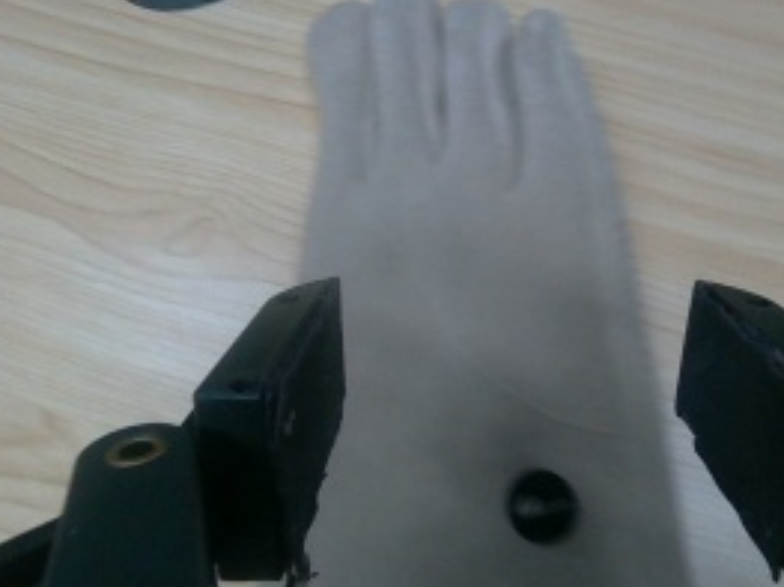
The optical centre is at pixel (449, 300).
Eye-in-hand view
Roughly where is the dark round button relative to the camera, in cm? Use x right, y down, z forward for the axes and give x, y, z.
[1.8, 4.0, 12.9]

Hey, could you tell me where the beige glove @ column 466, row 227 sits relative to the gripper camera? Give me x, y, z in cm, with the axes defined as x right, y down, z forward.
[0.4, -1.8, 15.9]

